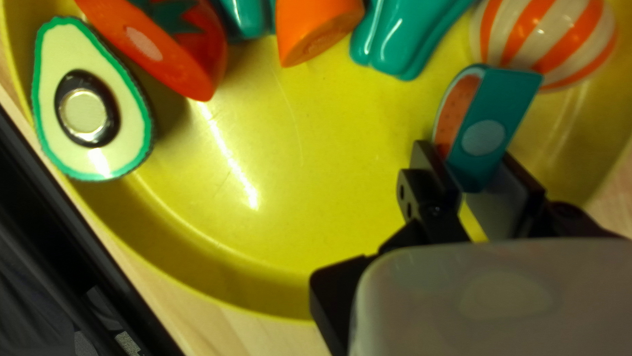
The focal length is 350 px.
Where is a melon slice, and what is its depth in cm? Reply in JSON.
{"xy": [505, 98], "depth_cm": 12.0}
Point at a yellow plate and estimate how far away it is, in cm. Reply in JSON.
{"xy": [250, 264], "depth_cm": 19.5}
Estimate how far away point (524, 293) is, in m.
0.067
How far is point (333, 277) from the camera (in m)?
0.098
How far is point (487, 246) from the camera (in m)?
0.078
